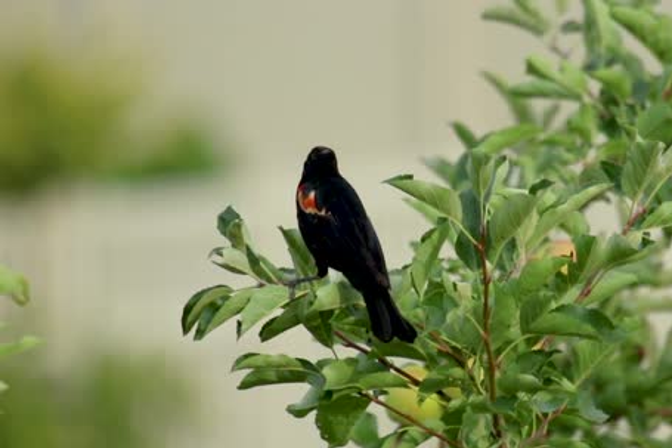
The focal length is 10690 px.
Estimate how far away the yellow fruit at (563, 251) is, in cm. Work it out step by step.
Edge pixels: (563, 239), (563, 274)
Physical size ≈ 3.5 cm
Apparent size = 274 - 239 = 35 px
Depth = focal length * physical size / apparent size = 10690 * 3.5 / 35 = 1069.0 cm
